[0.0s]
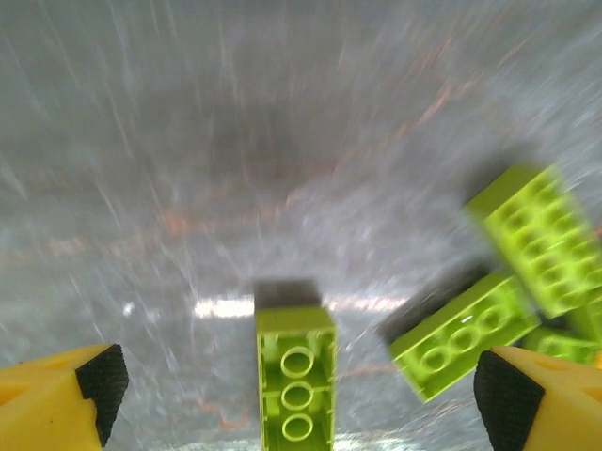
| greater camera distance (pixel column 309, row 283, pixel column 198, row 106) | pixel column 309, row 283 |
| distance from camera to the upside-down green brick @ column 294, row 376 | 15 centimetres |
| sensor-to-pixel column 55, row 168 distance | 14 centimetres |
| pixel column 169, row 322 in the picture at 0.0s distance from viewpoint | 16 centimetres |
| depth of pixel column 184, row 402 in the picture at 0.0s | 17 centimetres |
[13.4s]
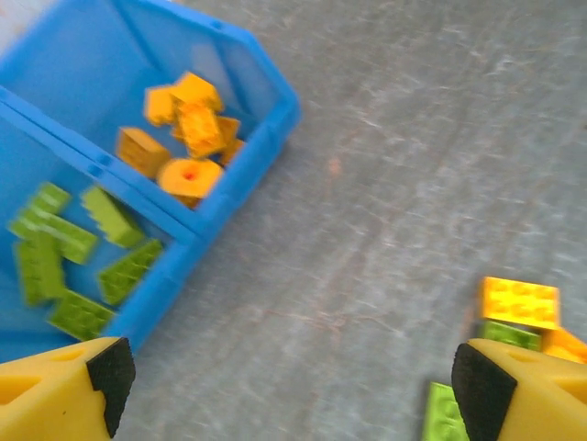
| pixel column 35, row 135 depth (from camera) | 28 centimetres |
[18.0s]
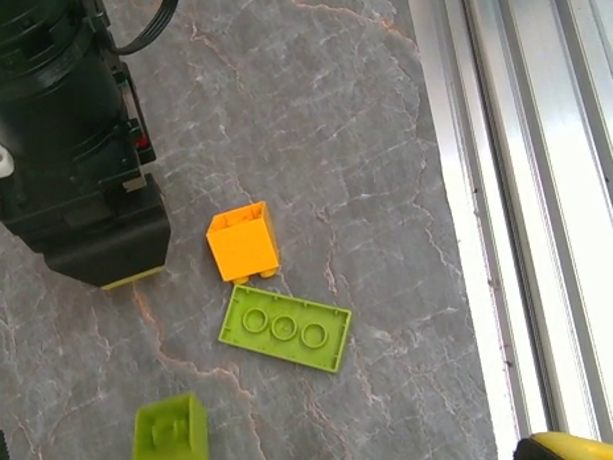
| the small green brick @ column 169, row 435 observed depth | 24 centimetres |
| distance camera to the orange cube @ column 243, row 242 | 27 centimetres |
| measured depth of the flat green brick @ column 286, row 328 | 27 centimetres |
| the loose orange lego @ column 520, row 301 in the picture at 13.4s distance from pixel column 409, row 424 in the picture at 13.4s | 13 centimetres |
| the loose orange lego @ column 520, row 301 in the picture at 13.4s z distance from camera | 27 centimetres |
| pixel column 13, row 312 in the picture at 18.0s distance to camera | 31 centimetres |
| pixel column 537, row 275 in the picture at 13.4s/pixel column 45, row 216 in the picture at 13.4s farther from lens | pixel column 45, row 216 in the picture at 13.4s |
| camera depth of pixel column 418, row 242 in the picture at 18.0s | 28 centimetres |
